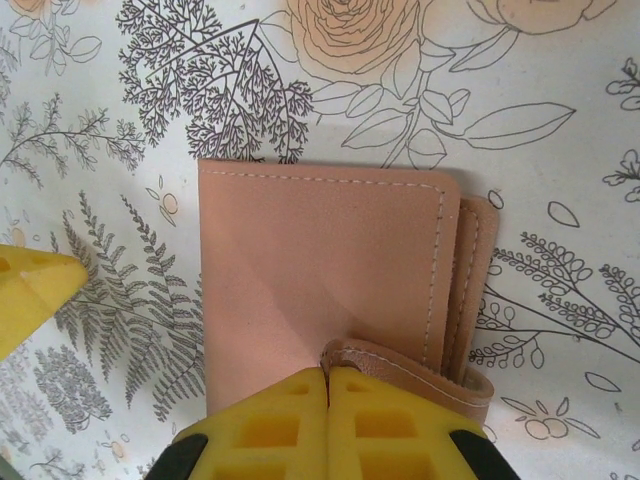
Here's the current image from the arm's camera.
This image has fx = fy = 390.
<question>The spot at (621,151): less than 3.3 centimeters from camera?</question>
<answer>no</answer>
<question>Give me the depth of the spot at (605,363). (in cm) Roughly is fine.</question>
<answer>8 centimeters</answer>
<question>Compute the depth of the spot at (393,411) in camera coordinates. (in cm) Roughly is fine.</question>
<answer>7 centimeters</answer>
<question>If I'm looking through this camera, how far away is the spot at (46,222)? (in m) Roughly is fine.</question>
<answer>0.19 meters</answer>
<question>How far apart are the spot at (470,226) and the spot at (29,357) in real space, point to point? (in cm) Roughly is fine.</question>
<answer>26 centimeters</answer>
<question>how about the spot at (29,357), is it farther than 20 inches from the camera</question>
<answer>no</answer>
